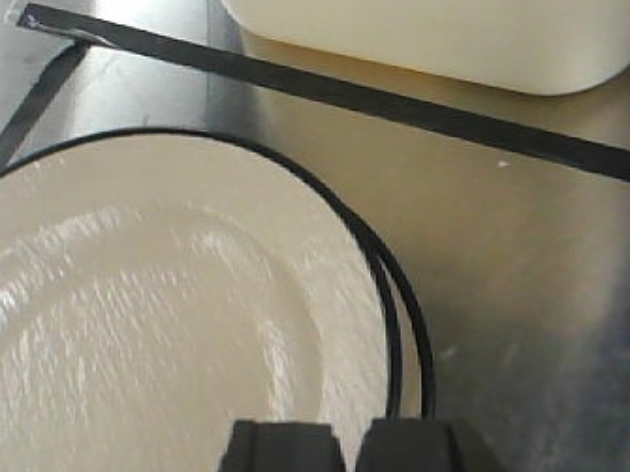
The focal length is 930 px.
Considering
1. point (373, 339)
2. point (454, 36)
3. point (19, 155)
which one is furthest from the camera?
point (19, 155)

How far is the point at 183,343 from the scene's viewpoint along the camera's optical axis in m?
0.375

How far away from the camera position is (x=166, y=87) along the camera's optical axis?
0.523 meters

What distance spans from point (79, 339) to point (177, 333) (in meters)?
0.042

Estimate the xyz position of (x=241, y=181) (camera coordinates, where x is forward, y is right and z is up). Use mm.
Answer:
(378, -29, 22)

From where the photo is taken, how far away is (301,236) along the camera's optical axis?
357mm

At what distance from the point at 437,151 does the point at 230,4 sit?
0.441 feet

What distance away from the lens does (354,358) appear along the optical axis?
329 millimetres

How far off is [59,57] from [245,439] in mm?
483

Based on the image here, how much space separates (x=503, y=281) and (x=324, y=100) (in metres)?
0.138

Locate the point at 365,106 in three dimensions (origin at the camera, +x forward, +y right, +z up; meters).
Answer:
(0.468, 0.026, 0.065)

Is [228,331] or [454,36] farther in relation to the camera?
[454,36]

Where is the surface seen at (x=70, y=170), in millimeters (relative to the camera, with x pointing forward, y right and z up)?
(410, -106, 29)

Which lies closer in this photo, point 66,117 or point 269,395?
point 269,395

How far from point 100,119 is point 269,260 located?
0.200 m

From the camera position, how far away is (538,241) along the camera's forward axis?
41.4 cm

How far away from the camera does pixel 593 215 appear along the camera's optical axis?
415 millimetres

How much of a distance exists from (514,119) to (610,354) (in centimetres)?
12.7

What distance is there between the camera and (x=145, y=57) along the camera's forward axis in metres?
0.537

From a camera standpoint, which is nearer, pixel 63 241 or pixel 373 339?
pixel 373 339

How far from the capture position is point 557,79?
428 millimetres

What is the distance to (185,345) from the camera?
37.4 cm

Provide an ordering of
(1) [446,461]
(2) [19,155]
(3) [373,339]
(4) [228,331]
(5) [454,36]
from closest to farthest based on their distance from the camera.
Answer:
(1) [446,461]
(3) [373,339]
(4) [228,331]
(5) [454,36]
(2) [19,155]
